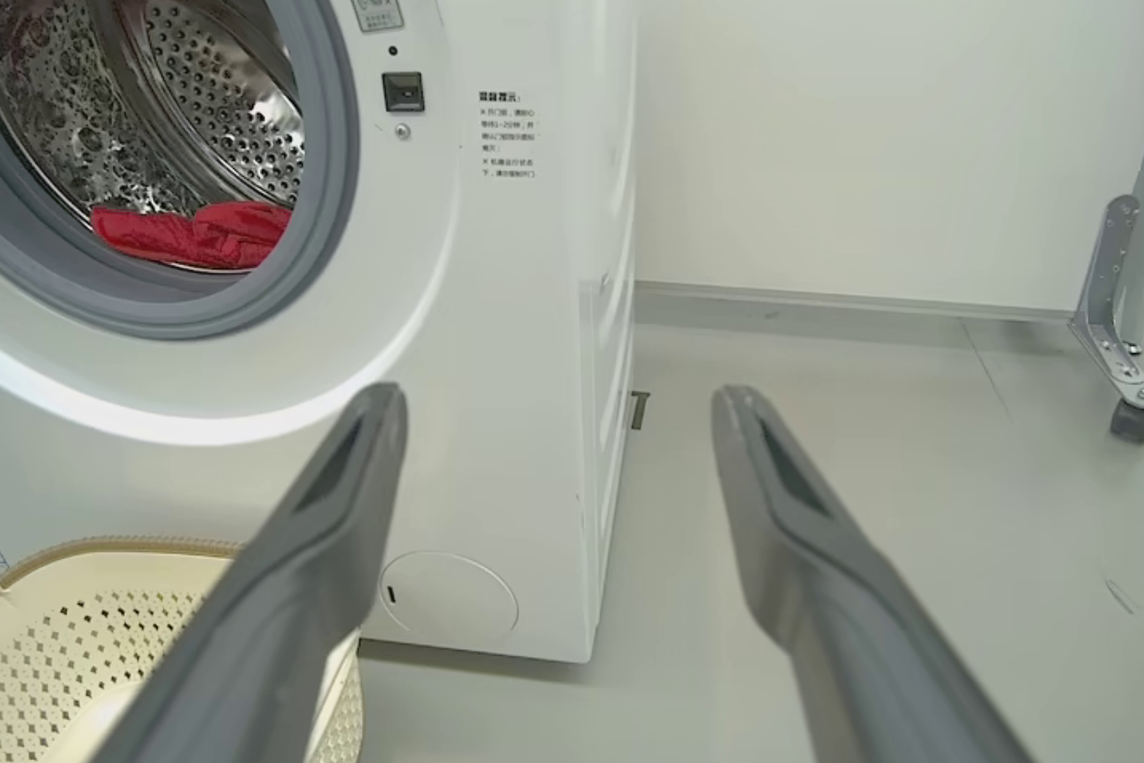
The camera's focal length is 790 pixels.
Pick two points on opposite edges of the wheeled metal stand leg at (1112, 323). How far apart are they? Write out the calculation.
Physical size ≈ 23.7 cm
Edge pixels: (1100, 230), (1127, 439)
Size in the image = sqrt((1127 - 1100)^2 + (439 - 230)^2) = 211 px
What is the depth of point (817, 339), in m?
1.050
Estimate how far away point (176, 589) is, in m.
0.568
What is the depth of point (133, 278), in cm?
54.0
